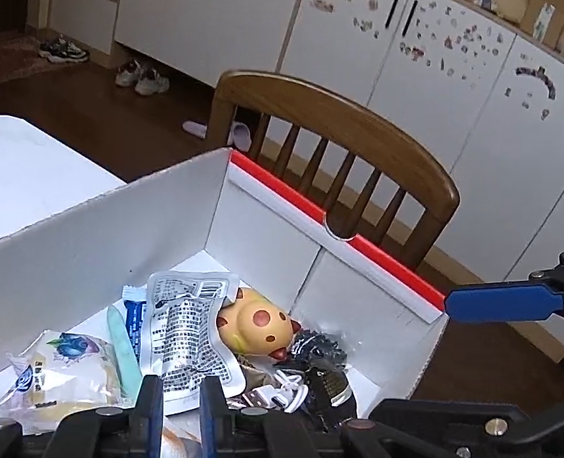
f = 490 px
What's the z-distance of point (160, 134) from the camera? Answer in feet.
About 7.1 ft.

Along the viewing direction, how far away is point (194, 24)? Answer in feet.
7.0 ft, roughly.

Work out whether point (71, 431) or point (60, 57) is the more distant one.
Point (60, 57) is the farther one.

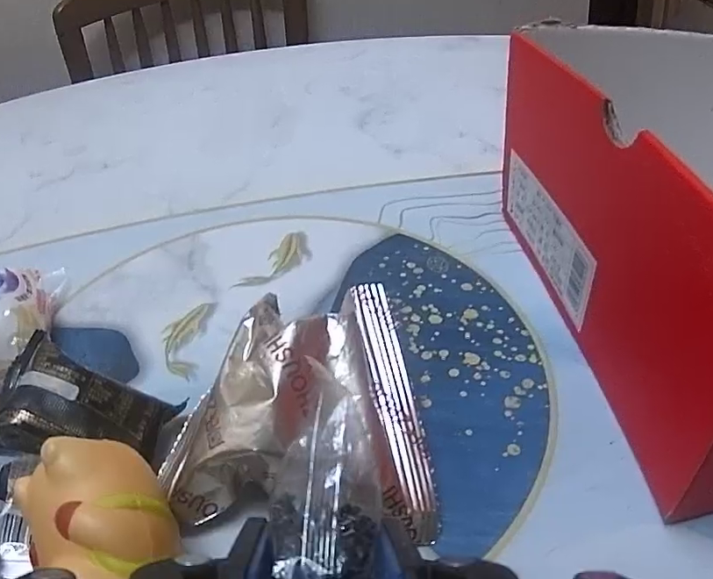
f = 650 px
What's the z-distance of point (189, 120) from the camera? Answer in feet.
About 1.6 ft.

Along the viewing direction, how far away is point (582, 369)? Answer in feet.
0.9 ft, roughly.

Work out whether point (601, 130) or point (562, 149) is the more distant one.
Point (562, 149) is the farther one.

